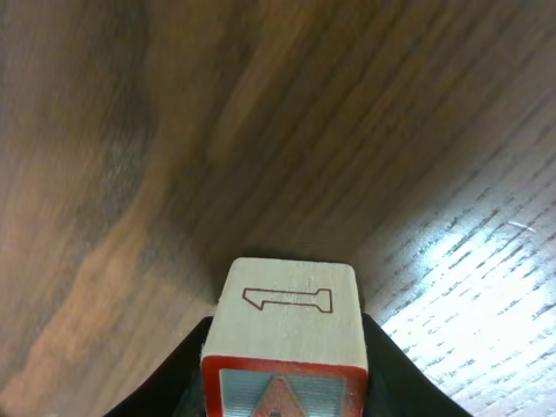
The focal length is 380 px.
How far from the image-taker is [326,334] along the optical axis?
71 millimetres

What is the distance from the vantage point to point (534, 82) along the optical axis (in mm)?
65

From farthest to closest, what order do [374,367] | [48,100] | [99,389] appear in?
[99,389] > [48,100] > [374,367]

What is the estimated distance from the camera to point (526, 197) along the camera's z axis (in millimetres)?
74

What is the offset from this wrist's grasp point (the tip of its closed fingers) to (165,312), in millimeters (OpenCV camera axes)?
(-33, -4, 15)

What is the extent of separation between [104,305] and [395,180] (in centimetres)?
9.2

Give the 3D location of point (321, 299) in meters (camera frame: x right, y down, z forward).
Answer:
(0.009, 0.019, 0.079)

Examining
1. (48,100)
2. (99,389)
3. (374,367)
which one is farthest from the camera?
(99,389)

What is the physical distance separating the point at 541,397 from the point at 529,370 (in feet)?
0.034

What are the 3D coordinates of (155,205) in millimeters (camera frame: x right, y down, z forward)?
(-30, -1, 93)

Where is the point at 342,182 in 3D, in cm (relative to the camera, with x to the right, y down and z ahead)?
(1.4, -0.6, 8.0)

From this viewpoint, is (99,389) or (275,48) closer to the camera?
(275,48)

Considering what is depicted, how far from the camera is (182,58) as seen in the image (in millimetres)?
76

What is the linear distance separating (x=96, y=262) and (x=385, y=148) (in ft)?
0.275

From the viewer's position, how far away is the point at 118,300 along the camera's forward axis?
112 millimetres

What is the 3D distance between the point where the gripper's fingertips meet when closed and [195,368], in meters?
0.028

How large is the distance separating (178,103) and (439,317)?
0.078 metres

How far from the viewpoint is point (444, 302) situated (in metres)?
0.088

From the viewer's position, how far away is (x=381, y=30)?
0.217 feet

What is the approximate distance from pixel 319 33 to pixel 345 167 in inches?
1.04

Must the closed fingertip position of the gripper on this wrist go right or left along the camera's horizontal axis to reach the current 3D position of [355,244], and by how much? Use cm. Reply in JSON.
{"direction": "right", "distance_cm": 1.8}

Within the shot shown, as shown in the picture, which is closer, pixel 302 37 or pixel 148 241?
pixel 302 37

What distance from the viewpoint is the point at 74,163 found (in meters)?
0.093

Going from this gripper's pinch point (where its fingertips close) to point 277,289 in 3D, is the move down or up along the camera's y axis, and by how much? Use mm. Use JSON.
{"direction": "up", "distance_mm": 17}

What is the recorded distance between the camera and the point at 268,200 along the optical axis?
8.6 cm

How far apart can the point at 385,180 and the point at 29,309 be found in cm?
12.0

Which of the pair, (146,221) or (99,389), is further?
(99,389)
